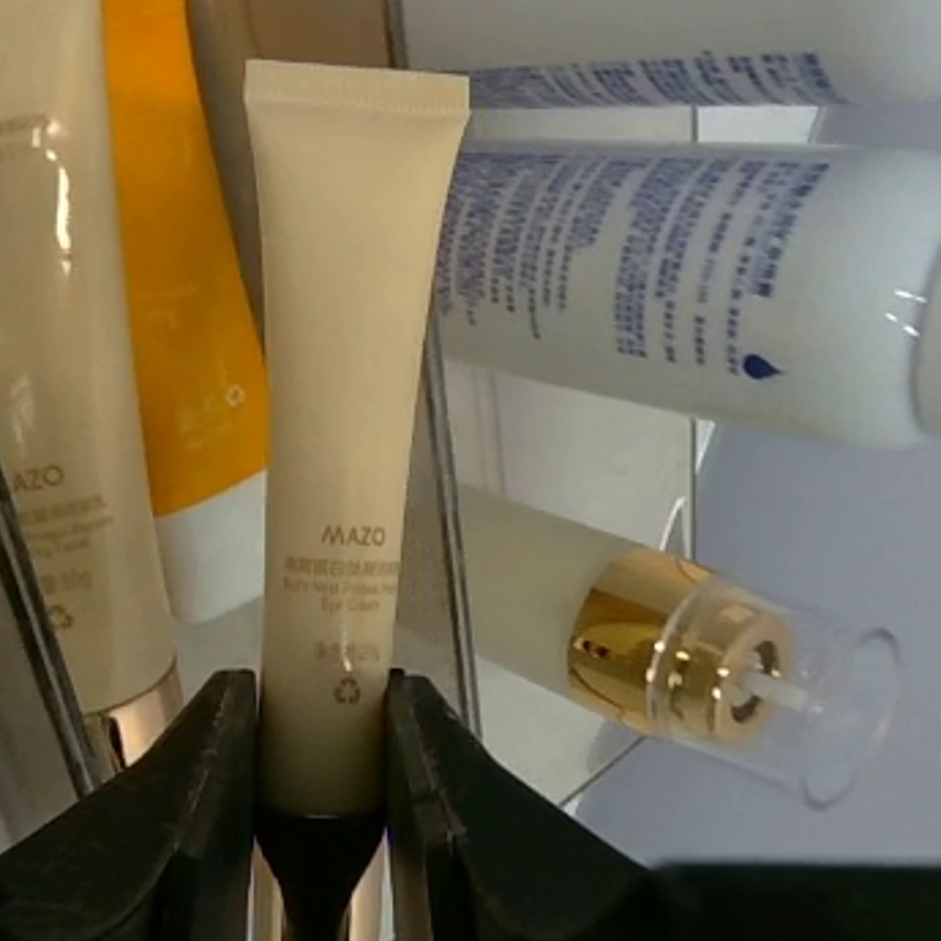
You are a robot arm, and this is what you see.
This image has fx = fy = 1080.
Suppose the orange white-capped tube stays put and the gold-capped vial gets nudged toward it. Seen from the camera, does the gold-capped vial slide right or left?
left

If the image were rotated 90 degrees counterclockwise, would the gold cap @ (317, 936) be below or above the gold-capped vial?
below

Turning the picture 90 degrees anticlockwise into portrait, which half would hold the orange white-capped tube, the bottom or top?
bottom

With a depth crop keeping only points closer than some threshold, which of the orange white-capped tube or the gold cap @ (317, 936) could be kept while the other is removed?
the gold cap

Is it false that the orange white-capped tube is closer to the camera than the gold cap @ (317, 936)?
yes

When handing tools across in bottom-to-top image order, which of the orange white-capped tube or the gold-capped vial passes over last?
the orange white-capped tube

